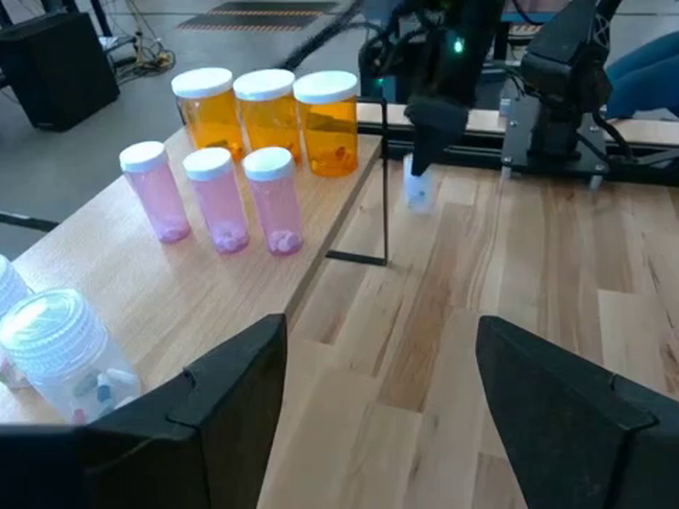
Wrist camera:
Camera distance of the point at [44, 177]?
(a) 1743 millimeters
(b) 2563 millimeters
(b)

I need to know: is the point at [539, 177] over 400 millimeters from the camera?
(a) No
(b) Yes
(b)

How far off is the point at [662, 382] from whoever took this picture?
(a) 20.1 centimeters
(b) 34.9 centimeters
(b)

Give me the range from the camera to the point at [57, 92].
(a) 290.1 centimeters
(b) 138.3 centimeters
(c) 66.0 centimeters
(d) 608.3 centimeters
(a)

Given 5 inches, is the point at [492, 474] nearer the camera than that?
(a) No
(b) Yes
(a)

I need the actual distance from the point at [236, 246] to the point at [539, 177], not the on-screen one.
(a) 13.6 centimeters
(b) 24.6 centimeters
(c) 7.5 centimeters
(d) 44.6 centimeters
(d)

